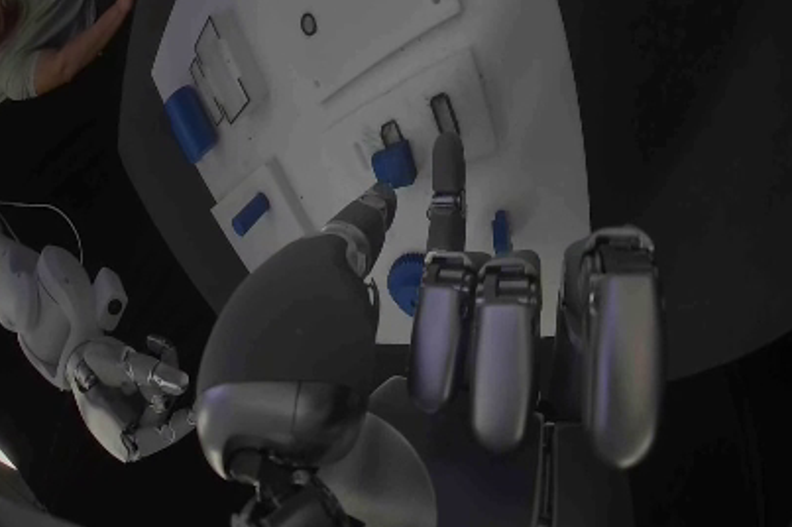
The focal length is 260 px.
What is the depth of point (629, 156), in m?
0.128
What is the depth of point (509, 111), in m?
0.140
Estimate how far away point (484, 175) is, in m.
0.165
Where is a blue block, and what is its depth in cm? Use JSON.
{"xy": [394, 166], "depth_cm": 16.2}
